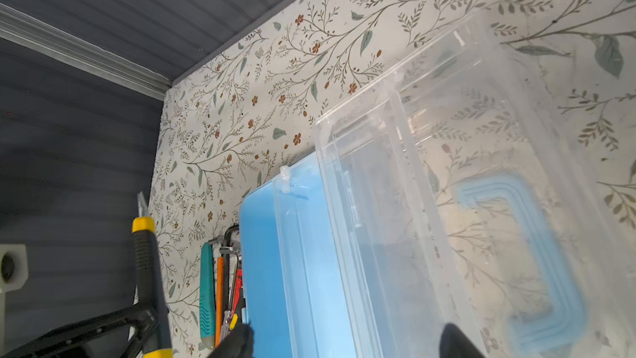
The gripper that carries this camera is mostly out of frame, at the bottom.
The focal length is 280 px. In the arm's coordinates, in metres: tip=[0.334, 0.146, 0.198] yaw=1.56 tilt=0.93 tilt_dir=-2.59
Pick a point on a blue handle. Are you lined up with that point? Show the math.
Blue handle: at (551, 261)
Where the gripper would land, going straight down: (470, 293)
Gap right in the picture ≈ 0.063 m
Gap up in the picture ≈ 0.025 m
Picture right, in the arm's axes = (cos(yaw), sin(yaw)) = (cos(1.56), sin(1.56)) = (0.011, 1.000)
Picture up, in the arm's axes = (-sin(yaw), cos(yaw)) = (-1.000, 0.011)
Move = gap right × picture right + gap up × picture up = 0.063 × (0.011, 1.000) + 0.025 × (-1.000, 0.011) = (-0.024, 0.063) m
New position = tip + move = (0.334, 0.146) + (-0.024, 0.063) = (0.310, 0.209) m
Distance to move = √((-0.024)² + 0.063²) = 0.067 m
Lined up (within 0.02 m)? 0.067 ≥ 0.02, so no
